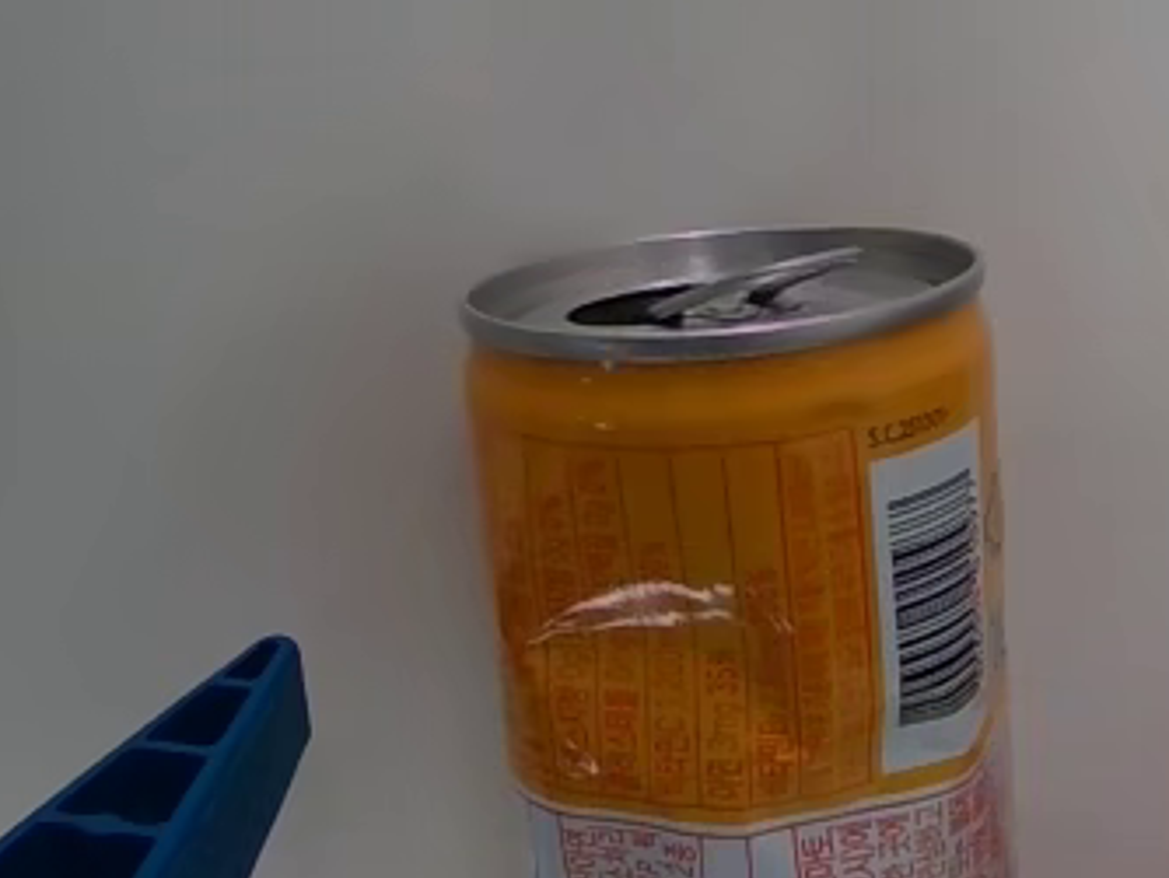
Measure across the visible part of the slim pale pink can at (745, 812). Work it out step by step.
Actual size ≈ 4.5 cm
Opposite edges: (534, 824), (1002, 798)
Apparent size = √((1002 - 534)² + (824 - 798)²) = 469 px
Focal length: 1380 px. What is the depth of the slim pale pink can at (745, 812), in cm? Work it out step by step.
Distance from the camera = focal length × actual size / apparent size = 1380 × 4.5 / 469 = 13.2 cm
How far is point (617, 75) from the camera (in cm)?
16.1
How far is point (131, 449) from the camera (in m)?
0.153
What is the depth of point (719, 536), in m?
0.116
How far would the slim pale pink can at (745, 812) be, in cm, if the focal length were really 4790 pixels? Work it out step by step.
Distance from the camera = focal length × actual size / apparent size = 4790 × 4.5 / 469 = 46.0 cm
